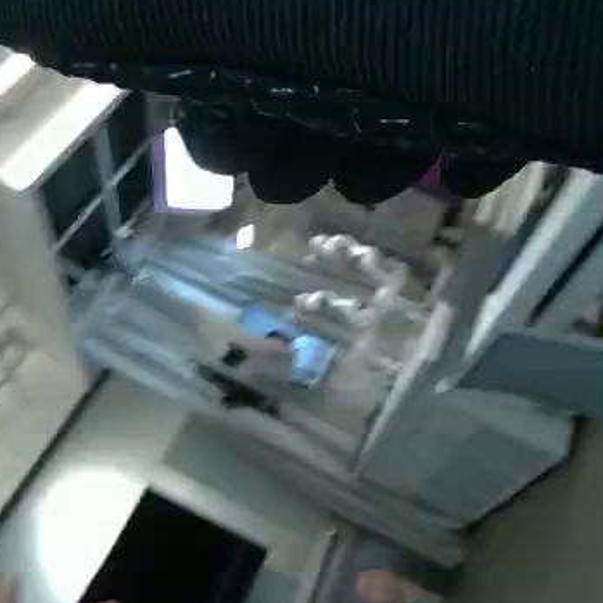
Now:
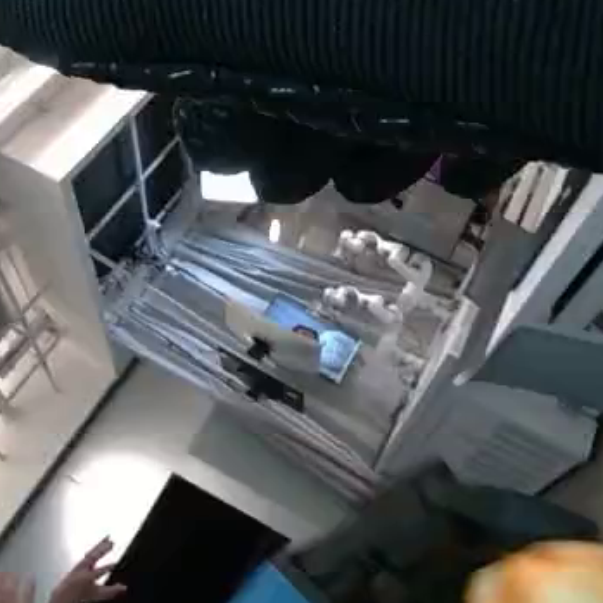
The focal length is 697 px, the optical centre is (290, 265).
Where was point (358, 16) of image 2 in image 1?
moved
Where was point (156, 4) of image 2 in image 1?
moved
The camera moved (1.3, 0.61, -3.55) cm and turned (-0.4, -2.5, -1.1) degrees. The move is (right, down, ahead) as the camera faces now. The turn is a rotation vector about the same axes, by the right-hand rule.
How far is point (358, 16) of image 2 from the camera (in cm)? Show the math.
In image 1: it moved, so can't triangulate
Estimated depth ≈ 8.8 cm
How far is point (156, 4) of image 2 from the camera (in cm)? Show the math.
In image 1: it moved, so can't triangulate
Estimated depth ≈ 9.5 cm
